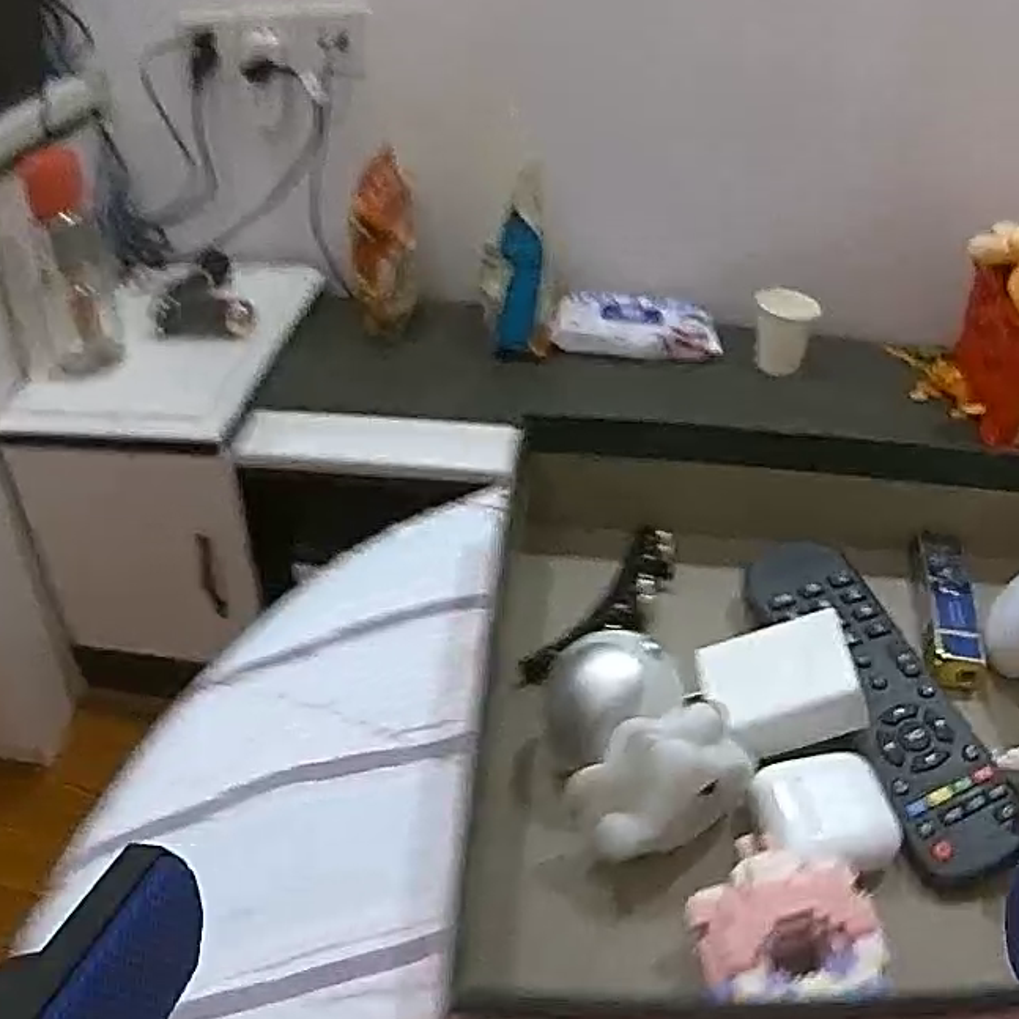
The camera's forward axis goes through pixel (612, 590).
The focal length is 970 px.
[request] Assuming the axes x right, y down, z forward, what is the location of the silver ball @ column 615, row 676 in cm relative to the camera?
[reply] (0.6, 3.1, 28.3)
[request] Estimate the offset from the camera to the black remote in cm, expressed along x right, y down, z forward.
[reply] (11.9, 8.2, 28.8)
[request] Using a camera-centered coordinate system with x right, y down, z forward, where is the white toy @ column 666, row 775, in cm?
[reply] (2.0, 5.6, 26.3)
